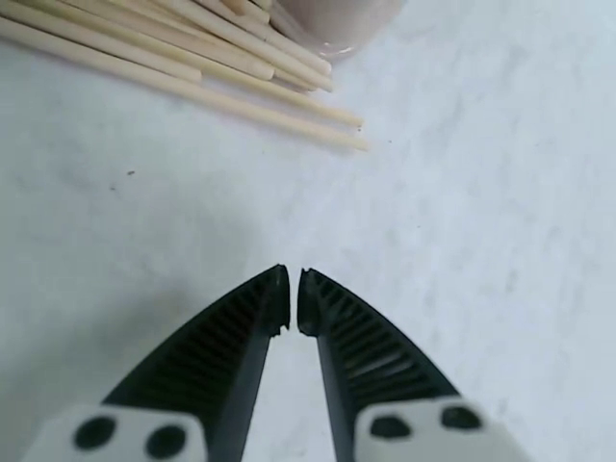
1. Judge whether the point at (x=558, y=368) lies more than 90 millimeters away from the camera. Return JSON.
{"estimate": true}
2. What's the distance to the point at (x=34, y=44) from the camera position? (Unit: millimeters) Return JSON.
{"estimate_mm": 143}
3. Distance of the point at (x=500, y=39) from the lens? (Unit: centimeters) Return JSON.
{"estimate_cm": 22.3}
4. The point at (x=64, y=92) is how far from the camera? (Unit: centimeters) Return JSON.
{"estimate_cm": 14.5}
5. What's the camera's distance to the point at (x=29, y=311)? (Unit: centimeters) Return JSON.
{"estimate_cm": 13.0}
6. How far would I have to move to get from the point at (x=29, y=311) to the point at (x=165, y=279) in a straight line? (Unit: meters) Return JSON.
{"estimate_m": 0.039}
